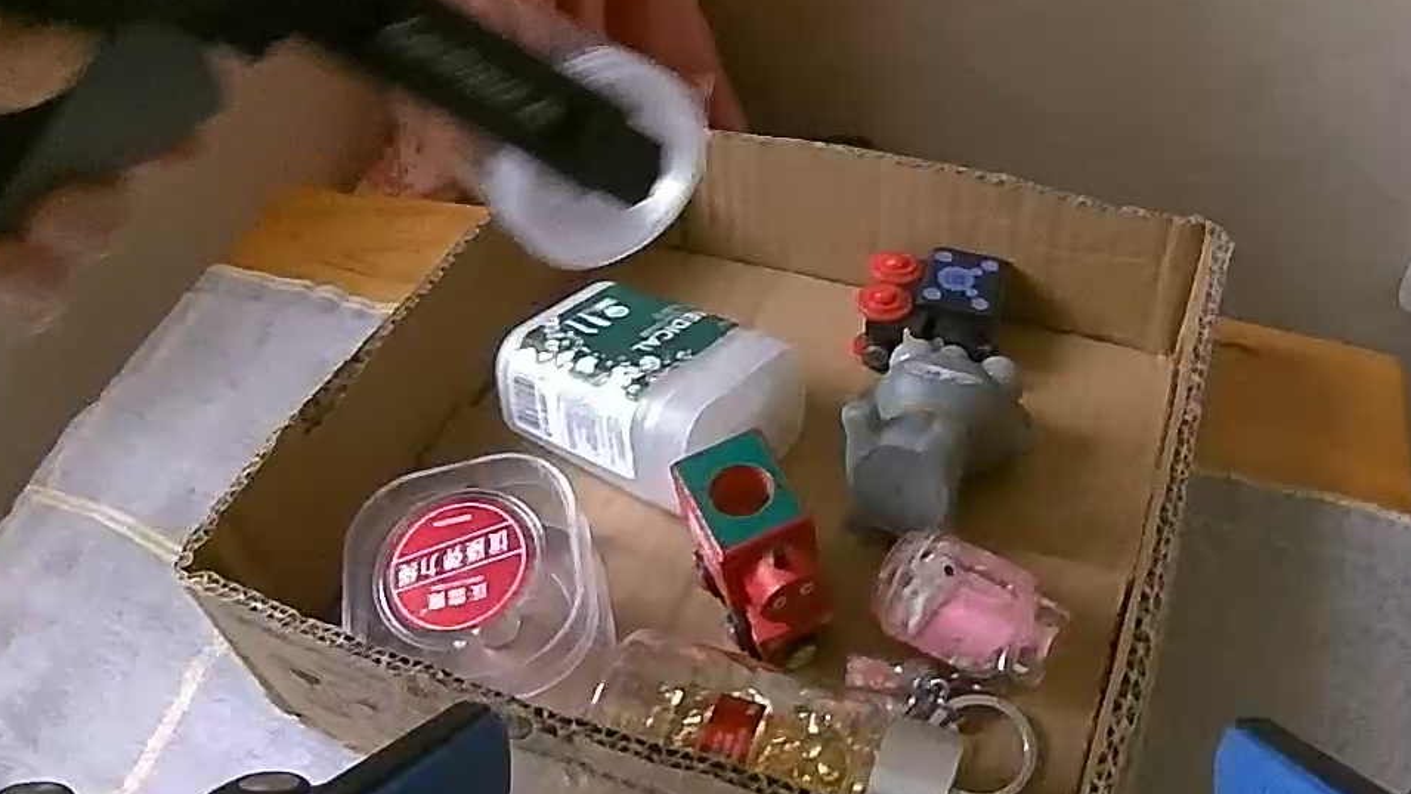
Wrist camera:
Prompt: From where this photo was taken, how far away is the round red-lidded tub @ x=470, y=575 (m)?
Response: About 0.290 m from the camera.

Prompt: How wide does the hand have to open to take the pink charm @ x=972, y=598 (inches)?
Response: That'd be about 1.3 in.

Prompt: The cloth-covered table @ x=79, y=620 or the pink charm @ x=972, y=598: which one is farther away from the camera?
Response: It would be the cloth-covered table.

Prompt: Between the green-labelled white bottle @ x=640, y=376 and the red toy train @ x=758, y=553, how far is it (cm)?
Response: They're about 7.4 cm apart.

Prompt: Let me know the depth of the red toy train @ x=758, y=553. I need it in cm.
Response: 28.8 cm from the camera.

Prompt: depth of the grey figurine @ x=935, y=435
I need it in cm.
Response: The depth is 31.4 cm.

